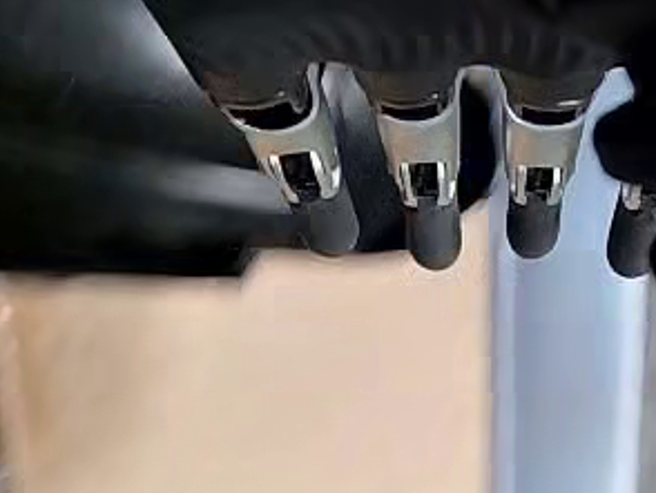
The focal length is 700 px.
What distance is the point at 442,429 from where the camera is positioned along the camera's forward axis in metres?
0.306

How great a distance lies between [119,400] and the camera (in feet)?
0.754

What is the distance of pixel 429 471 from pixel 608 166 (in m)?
0.259

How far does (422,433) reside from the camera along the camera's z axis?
29.9 centimetres

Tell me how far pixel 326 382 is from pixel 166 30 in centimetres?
19.0

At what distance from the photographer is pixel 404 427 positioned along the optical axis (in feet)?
0.962

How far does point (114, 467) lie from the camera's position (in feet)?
0.749

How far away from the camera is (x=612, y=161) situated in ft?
0.223

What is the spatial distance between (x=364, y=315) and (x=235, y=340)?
0.055 m

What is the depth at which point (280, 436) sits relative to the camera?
0.260 metres

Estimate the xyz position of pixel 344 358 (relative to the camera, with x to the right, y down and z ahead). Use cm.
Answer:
(0.6, 4.3, 27.6)

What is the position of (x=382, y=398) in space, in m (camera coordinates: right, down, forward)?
(0.022, 0.062, 0.287)

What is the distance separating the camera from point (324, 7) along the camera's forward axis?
84 mm

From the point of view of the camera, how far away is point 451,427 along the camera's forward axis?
309mm

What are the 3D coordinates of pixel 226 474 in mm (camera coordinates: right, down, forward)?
(-37, 80, 249)
